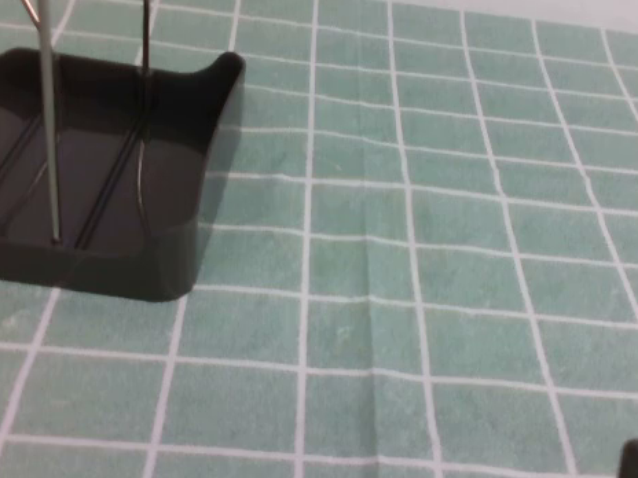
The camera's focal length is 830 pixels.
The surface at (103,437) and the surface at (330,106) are 23.6 cm apart.
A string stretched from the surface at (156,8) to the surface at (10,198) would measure 19.2 cm.
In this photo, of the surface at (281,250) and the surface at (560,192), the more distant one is the surface at (560,192).
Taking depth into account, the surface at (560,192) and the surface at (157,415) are 23.5 cm apart.
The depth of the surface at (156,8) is 50.9 cm.
